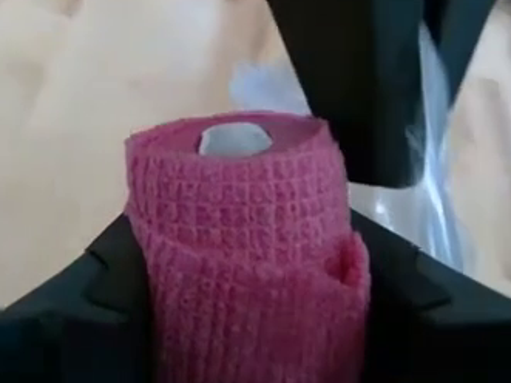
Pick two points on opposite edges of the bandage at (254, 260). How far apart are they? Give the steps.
Physical size ≈ 3.2 cm
Edges: (144, 260), (369, 260)
Size in pixels = 369 − 144 = 225 px
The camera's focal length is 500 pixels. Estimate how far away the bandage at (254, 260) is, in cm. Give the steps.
Distance from the camera = focal length × physical size / size in pixels = 500 × 3.2 / 225 = 7.1 cm
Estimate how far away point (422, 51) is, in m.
0.069
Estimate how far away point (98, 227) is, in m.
0.243
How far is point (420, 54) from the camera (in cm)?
7.0
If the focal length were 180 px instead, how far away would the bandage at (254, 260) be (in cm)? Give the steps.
Distance from the camera = focal length × physical size / size in pixels = 180 × 3.2 / 225 = 2.6 cm
